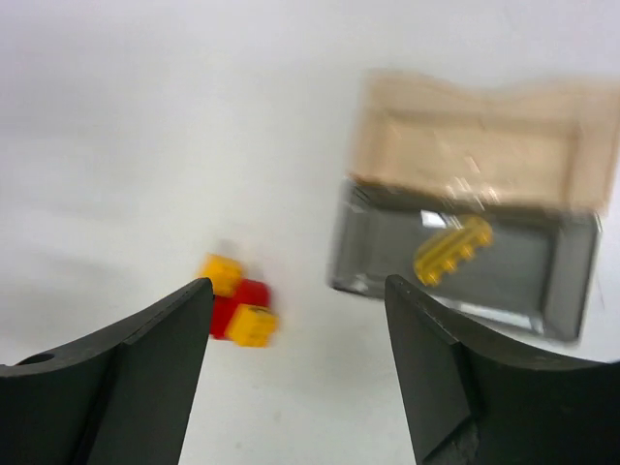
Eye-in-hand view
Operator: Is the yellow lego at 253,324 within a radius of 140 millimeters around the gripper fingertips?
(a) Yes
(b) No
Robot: b
